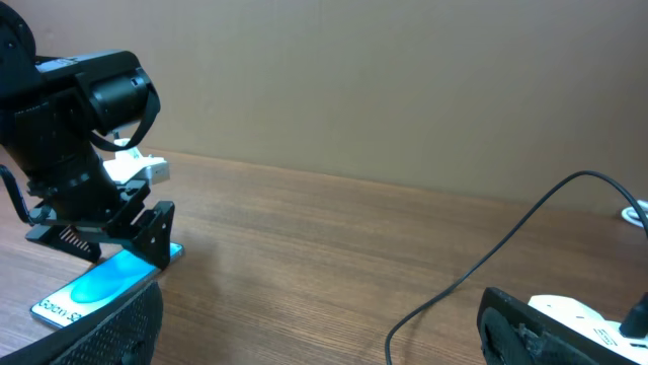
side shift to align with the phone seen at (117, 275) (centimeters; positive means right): -22.6
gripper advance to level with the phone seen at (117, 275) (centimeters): 21.2
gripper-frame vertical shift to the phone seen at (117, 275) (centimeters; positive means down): 17.3
